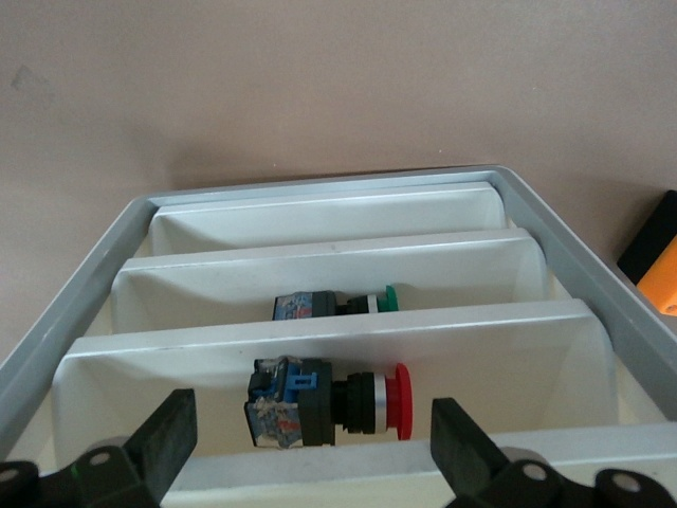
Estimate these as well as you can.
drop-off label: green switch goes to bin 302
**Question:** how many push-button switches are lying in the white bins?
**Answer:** two

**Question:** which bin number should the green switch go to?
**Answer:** it should go to bin 302.

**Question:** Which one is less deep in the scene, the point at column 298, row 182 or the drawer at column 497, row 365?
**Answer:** The drawer at column 497, row 365.

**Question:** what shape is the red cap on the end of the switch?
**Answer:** it's a round, flat disc shape.

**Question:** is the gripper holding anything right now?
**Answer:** no, nothing

